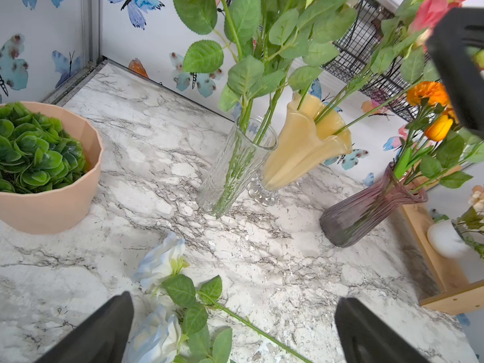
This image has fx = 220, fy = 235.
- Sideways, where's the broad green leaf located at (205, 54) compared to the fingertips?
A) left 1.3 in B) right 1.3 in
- A
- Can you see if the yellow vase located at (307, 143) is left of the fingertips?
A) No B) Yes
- A
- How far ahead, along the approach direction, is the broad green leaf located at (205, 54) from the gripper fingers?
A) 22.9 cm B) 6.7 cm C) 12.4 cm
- A
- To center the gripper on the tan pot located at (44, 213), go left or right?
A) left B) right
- A
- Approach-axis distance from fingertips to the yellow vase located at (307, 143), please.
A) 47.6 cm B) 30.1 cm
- B
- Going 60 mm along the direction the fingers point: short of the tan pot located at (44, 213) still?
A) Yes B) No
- A
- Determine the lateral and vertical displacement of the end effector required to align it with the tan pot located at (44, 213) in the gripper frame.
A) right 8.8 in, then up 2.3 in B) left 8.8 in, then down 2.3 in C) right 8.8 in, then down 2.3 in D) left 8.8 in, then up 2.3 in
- B
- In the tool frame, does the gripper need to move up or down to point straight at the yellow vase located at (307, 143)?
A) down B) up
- A
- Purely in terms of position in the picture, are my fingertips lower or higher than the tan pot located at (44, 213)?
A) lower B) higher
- A
